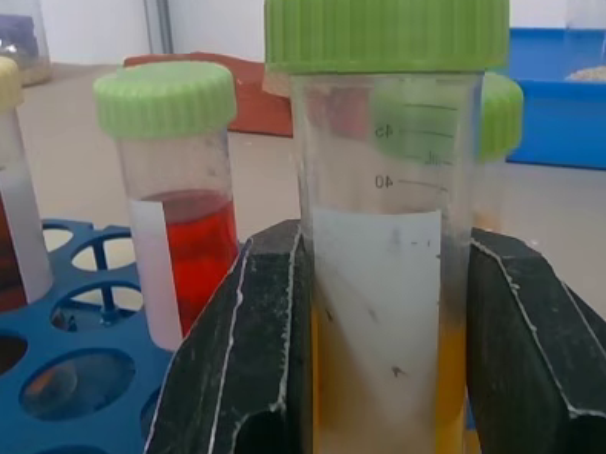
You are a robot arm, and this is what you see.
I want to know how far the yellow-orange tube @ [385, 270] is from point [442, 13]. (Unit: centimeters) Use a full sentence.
The straight-line distance between the yellow-orange tube @ [385, 270] and point [442, 13] is 3.2 cm.
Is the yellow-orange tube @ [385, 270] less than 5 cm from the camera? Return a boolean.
False
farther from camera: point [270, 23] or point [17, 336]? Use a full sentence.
Looking at point [270, 23] and point [17, 336], the one further back is point [17, 336].
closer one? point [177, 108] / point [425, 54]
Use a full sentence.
Comparing point [177, 108] and point [425, 54], the smaller distance from the camera belongs to point [425, 54].
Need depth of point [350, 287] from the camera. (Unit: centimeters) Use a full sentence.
Point [350, 287] sits 7.9 cm from the camera.
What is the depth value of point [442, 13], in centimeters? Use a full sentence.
Point [442, 13] appears at a camera distance of 6.6 cm.
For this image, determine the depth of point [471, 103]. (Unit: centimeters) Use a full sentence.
Along the camera's viewing axis, point [471, 103] is 7.4 cm out.
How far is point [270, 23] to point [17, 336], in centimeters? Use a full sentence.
The Euclidean distance from point [270, 23] to point [17, 336] measures 14.6 cm.
